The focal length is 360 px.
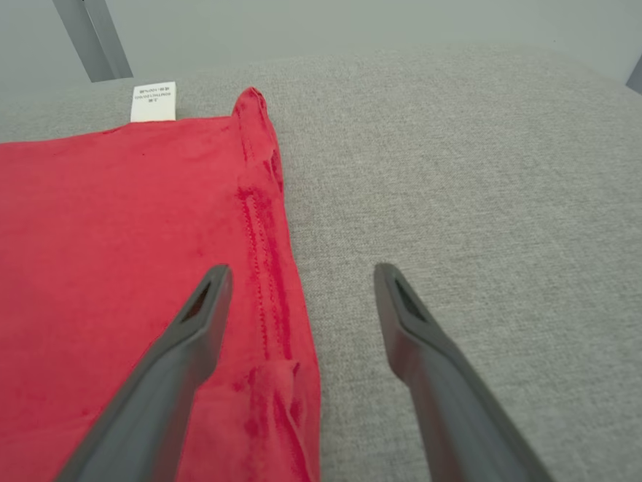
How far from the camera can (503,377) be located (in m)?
0.119

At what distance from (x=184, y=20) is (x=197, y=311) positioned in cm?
60.3

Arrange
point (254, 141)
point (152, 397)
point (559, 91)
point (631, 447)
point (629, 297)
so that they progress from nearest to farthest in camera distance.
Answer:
point (152, 397) → point (631, 447) → point (629, 297) → point (254, 141) → point (559, 91)

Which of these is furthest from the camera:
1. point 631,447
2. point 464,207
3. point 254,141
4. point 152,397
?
point 254,141

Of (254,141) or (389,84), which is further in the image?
(389,84)

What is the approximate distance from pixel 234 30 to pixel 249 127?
0.462 m

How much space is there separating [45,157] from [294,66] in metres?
0.194

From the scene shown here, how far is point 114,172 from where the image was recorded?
18.2cm

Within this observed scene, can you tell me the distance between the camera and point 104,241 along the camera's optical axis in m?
0.148

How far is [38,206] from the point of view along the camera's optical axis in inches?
6.32

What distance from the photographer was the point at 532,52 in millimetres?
325

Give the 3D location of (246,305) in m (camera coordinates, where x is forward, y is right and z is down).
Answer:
(0.128, -0.027, 0.023)

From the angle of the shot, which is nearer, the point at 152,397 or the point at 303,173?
the point at 152,397

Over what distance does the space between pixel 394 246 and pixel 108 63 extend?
2.082 feet

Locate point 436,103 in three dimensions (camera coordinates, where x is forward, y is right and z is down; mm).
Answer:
(242, 75, -89)

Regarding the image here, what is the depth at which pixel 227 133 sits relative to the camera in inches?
8.08

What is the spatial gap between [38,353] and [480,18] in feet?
2.431

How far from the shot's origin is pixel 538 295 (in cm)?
13.9

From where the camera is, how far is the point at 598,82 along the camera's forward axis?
11.12 inches

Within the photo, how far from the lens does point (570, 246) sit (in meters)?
0.157

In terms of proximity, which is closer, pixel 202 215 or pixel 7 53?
pixel 202 215

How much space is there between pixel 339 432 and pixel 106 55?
2.210 ft

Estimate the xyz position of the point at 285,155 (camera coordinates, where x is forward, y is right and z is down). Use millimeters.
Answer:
(198, -20, -47)
